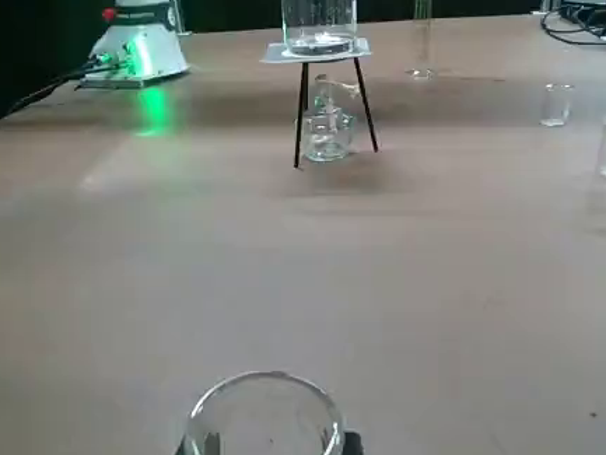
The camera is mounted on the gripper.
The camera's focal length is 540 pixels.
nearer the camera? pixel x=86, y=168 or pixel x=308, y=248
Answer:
pixel x=308, y=248
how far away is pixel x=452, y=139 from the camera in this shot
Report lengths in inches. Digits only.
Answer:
29.1
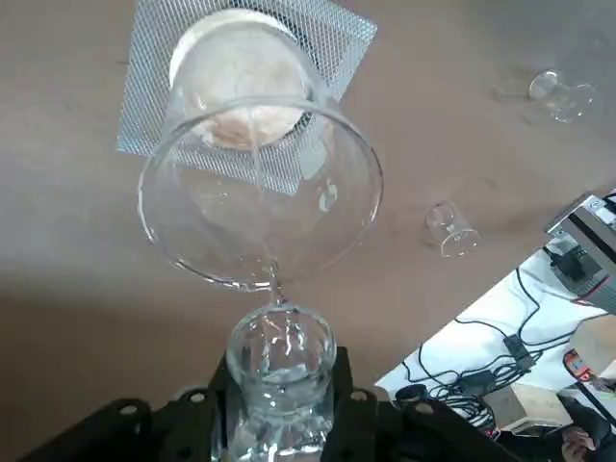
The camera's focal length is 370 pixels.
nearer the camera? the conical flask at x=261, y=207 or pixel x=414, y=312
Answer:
conical flask at x=261, y=207
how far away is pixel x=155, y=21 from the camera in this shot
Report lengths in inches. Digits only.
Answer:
7.6
